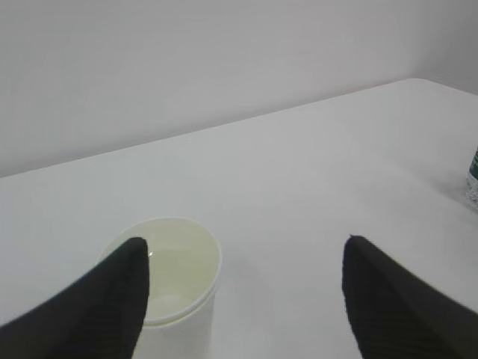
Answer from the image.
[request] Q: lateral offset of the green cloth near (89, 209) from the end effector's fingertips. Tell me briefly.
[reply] The camera can't see the green cloth from here.
